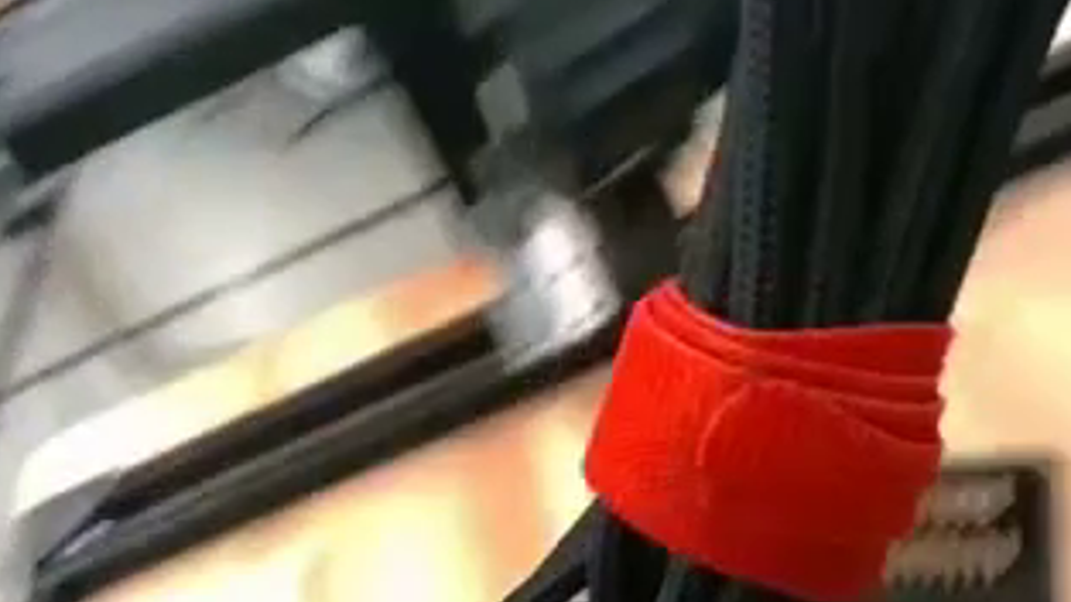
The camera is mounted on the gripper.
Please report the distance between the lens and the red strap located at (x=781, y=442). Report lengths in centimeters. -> 8 centimeters
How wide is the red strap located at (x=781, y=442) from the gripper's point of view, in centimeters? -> 2 centimeters
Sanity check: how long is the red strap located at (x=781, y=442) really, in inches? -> 1 inch
